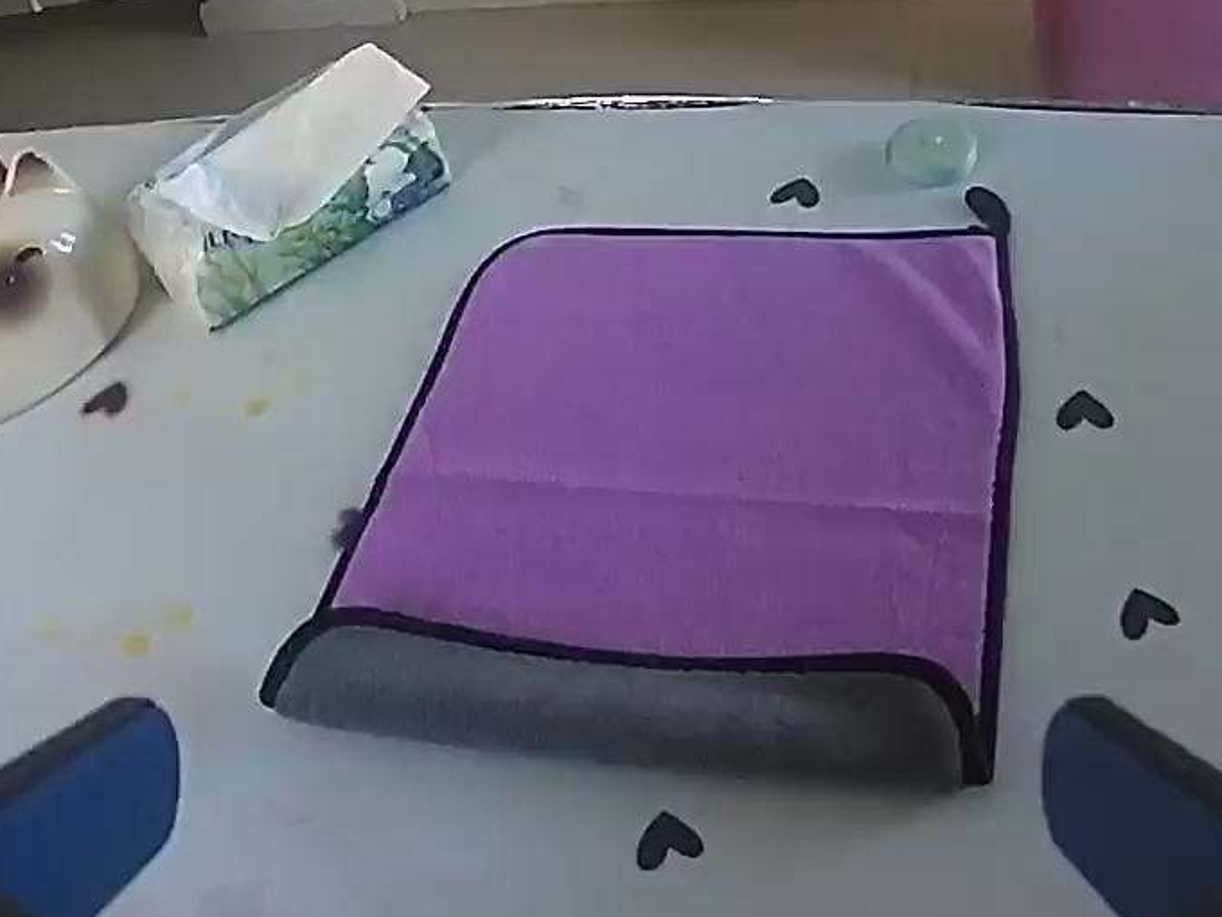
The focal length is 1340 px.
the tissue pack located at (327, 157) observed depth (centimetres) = 74.4
